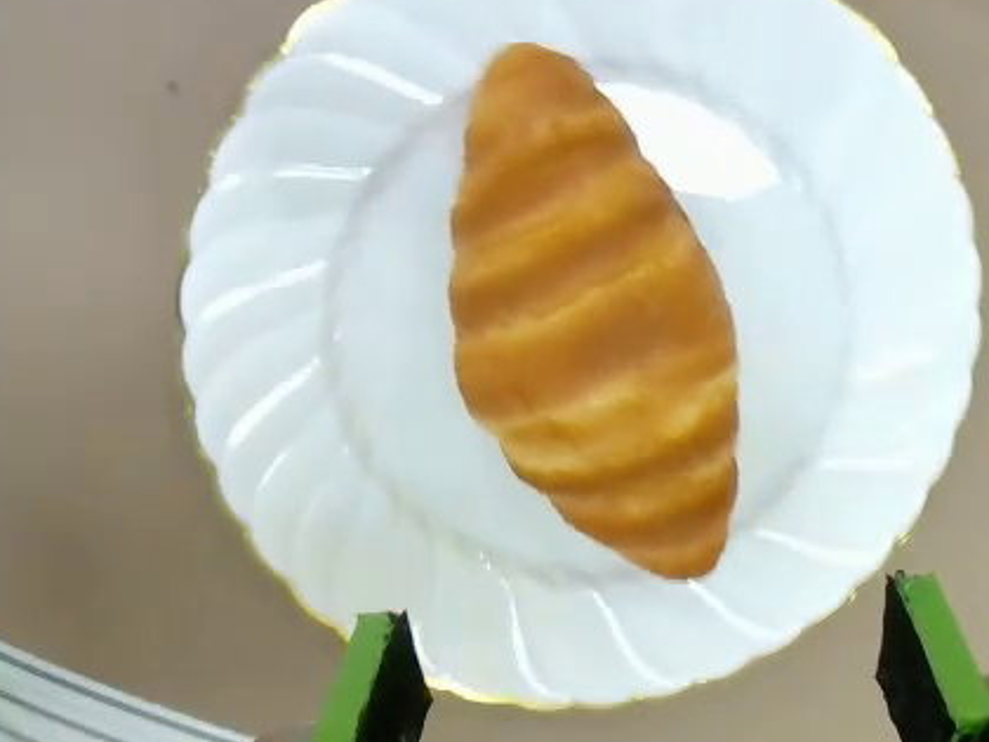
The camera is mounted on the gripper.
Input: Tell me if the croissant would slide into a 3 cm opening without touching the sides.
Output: no
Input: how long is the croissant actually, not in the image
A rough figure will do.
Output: About 12 cm, I think.
